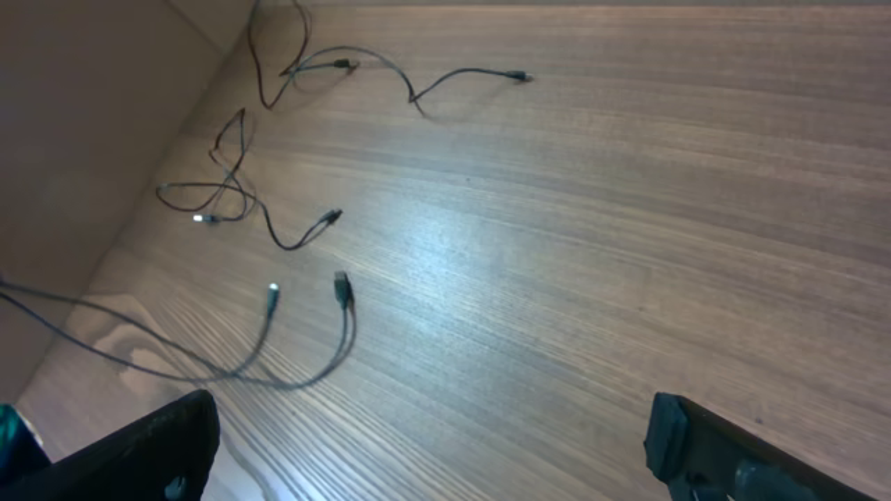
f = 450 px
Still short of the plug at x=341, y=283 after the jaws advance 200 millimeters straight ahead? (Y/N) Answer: Y
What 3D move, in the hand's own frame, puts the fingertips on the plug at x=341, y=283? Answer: Shift 115 millimeters to the left, 177 millimeters down and 380 millimeters forward.
